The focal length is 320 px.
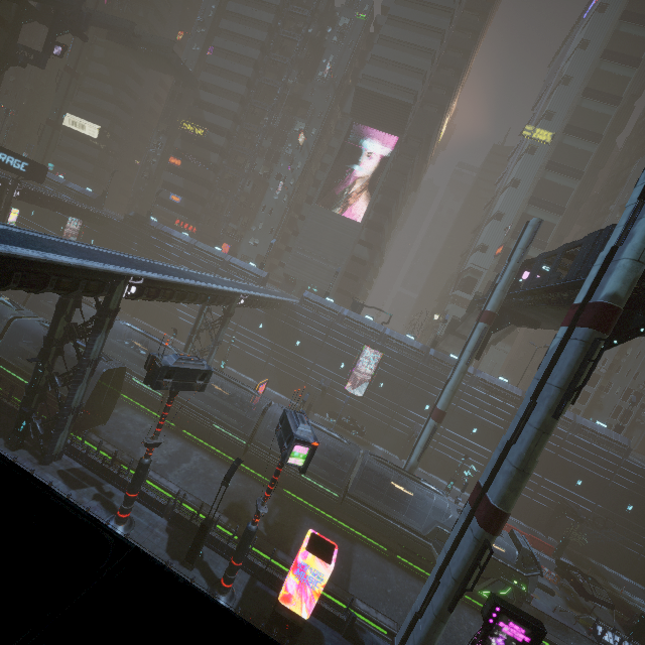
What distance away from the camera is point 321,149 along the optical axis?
63250mm

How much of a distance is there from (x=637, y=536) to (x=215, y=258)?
60711 millimetres

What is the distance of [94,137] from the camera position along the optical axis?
204ft

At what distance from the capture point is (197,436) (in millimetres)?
27859

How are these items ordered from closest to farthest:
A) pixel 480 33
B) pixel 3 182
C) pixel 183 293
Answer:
pixel 183 293
pixel 3 182
pixel 480 33

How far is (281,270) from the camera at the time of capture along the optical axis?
57938 mm

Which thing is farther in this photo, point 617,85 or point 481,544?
point 617,85

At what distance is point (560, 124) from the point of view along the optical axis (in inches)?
2114

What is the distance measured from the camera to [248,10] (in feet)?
176

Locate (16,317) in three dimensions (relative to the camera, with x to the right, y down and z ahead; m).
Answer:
(-21.52, -0.32, 22.69)

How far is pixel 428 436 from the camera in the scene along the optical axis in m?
26.9

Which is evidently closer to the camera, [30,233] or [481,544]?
[481,544]

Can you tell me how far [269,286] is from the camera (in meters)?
50.6

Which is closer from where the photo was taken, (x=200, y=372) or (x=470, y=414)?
(x=200, y=372)

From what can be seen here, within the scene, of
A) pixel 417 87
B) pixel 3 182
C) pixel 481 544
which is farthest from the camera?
pixel 417 87

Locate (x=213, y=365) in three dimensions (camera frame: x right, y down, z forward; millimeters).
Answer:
(-14590, 5715, 43031)

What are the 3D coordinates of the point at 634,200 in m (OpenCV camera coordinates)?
(12.81, -5.03, 13.24)

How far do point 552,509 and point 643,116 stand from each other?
8088 centimetres

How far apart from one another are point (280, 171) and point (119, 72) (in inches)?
1493

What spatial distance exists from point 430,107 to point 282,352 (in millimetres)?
46702

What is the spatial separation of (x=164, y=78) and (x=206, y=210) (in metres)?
35.6

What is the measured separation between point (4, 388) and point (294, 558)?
21.3m

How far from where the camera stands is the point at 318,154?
6334cm
